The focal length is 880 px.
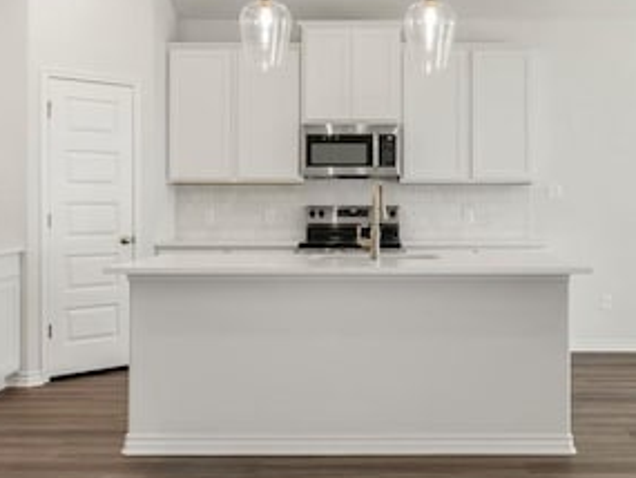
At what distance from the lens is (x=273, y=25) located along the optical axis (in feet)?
13.6

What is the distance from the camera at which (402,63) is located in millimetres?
6714

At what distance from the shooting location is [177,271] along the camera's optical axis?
13.5 ft

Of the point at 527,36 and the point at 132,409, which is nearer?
the point at 132,409

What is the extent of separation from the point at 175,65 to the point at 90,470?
12.0ft

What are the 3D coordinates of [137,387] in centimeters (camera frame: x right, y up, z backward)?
(-86, -71, -431)

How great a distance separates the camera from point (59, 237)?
6.04 metres

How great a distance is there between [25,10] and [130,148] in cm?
116

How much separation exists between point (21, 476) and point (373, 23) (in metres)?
4.23

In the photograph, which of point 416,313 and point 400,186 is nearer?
point 416,313

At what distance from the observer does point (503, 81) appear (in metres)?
6.68

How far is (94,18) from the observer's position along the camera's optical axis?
6.17m

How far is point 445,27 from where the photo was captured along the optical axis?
4023 mm

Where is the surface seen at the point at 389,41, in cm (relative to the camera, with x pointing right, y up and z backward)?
(56, 153, -670)

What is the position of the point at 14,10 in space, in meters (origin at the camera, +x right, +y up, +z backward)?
(-2.00, 1.52, -5.88)

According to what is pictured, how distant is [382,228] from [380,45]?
1.43 m

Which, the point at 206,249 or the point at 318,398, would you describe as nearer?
the point at 318,398

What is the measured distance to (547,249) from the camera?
694cm

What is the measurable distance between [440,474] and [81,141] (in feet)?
11.7

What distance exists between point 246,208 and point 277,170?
49 centimetres

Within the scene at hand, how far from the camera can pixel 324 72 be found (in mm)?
6729
